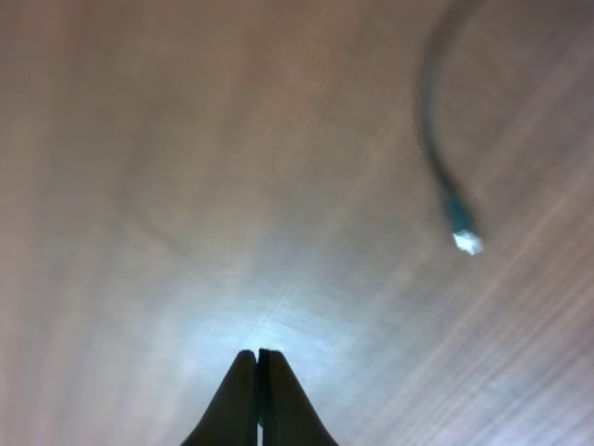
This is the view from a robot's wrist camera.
How far away from the viewer does pixel [314, 416] sit?
6.4 centimeters
What is the direct line distance between pixel [343, 346] and pixel [507, 89]?
16.7 centimeters
How much more depth does pixel [399, 228] have than pixel [507, 89]?
3.4 centimeters
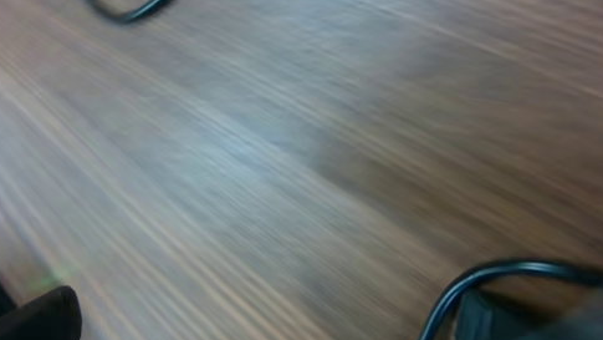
How far away from the viewer does pixel [183, 143] sit?
14.4 centimeters
What is the direct line distance between pixel [30, 245] and pixel [587, 40]?
30.9 centimeters
How much more depth does pixel [30, 245] have than pixel [178, 231]?
10.2 centimeters
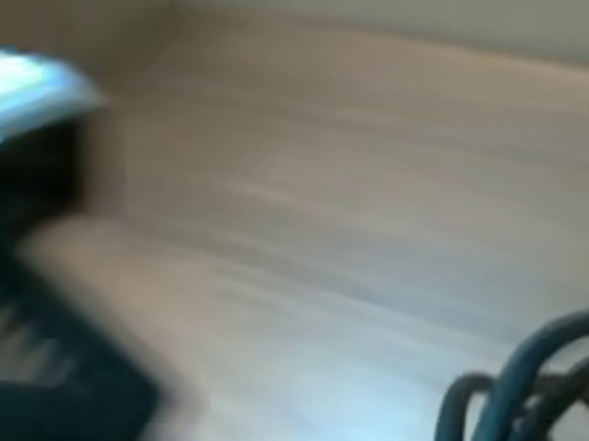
How far away from the viewer does pixel [514, 66] sit?
64.5 centimeters
What is the direct line distance between pixel [416, 61] and pixel [74, 171]?
48.3 centimeters
